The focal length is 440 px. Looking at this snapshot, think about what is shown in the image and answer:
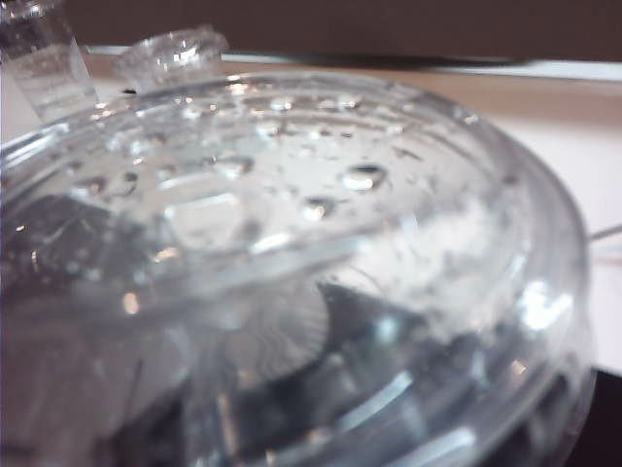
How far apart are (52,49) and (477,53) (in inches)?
17.97

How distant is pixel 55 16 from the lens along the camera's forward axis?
1.569 feet

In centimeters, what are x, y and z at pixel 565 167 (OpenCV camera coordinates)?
(18.5, -4.8, 33.1)

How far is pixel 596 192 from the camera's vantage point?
0.995ft

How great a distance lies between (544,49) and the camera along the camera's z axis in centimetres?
42.8

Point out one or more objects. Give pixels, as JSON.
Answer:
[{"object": "cup lid", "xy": [292, 224]}]

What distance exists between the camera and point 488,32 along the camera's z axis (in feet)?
1.457

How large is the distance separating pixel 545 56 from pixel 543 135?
0.113 m

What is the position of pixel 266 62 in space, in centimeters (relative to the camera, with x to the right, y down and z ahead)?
(-7.3, -24.9, 65.3)

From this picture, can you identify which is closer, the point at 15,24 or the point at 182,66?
the point at 182,66

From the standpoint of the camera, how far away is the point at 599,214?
11.24 inches

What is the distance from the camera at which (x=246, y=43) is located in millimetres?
629

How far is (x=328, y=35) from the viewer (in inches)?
21.55

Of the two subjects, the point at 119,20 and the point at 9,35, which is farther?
the point at 119,20

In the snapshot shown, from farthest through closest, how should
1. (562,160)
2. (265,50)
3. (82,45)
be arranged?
(82,45)
(265,50)
(562,160)

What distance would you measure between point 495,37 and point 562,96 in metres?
0.089

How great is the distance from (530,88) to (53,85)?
508 mm

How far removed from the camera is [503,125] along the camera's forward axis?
39.6 centimetres
